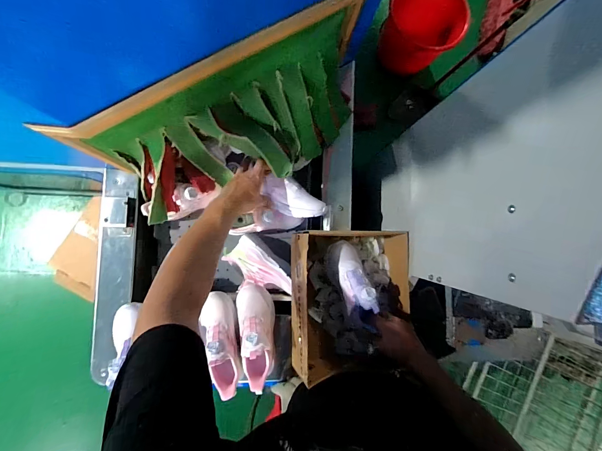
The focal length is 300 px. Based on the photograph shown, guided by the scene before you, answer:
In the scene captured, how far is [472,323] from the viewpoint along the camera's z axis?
22.58 inches

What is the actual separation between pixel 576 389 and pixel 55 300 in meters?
2.518

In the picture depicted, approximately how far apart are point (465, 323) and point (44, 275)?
5.981 feet

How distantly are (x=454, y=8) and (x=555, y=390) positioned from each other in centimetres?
169.3

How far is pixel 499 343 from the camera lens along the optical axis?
1.343 m

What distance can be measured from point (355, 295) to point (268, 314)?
207mm

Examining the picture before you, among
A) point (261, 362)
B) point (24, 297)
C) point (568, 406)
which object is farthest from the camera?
point (24, 297)

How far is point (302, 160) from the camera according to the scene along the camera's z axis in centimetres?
73.2

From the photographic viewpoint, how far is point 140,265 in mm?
745

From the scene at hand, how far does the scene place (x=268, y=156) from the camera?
666 mm

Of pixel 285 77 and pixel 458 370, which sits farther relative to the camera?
pixel 458 370

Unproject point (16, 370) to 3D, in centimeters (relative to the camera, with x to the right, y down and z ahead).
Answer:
(-144.9, 73.7, 161.3)

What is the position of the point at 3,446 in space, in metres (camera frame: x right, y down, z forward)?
(-1.480, 1.104, 1.586)

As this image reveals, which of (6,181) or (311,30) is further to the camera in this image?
(6,181)

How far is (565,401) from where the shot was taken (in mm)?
1196

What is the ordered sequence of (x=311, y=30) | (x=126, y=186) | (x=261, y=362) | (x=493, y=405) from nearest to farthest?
(x=311, y=30)
(x=261, y=362)
(x=126, y=186)
(x=493, y=405)

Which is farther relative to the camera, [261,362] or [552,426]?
[552,426]

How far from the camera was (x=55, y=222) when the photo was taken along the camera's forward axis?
4.683ft

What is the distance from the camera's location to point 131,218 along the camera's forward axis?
2.413 feet

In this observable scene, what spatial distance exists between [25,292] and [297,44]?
1.718 meters

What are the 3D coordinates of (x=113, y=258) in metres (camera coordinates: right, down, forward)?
(-0.442, 0.078, 0.734)

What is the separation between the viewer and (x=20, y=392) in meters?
1.628

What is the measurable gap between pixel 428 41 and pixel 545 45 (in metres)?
1.397
